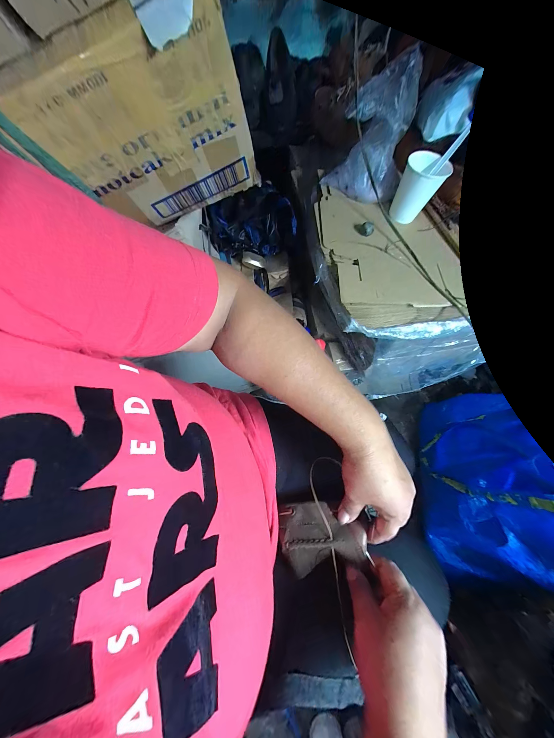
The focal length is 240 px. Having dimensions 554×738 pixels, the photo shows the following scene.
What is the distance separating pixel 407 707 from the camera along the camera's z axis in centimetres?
16.7

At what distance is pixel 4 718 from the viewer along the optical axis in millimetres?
79

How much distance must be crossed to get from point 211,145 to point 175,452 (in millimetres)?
391

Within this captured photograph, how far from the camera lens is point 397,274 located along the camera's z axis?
409mm

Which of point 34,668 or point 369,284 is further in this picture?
point 369,284

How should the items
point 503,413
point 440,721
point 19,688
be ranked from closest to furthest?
point 19,688
point 440,721
point 503,413

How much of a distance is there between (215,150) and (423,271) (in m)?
0.379

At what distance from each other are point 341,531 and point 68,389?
29.5 centimetres

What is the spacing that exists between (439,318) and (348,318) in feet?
0.553

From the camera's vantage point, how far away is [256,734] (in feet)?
1.651

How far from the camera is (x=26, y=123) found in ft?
0.809

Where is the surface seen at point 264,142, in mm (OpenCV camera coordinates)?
(-34, -603, 628)

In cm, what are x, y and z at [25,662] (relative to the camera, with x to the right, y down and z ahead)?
(-9.3, 10.8, 8.7)

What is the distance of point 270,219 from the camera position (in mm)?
470

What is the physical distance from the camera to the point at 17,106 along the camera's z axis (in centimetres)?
23.6

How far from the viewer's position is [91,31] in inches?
8.62

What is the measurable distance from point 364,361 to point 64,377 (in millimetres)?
554

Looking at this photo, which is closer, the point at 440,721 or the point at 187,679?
the point at 187,679

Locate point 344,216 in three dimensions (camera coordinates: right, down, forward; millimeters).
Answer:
(130, -292, 452)

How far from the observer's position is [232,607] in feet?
0.547

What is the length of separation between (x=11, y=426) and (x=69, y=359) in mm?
37

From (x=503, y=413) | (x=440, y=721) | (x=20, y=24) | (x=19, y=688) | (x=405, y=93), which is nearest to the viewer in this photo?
(x=19, y=688)

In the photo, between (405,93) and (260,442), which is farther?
(405,93)
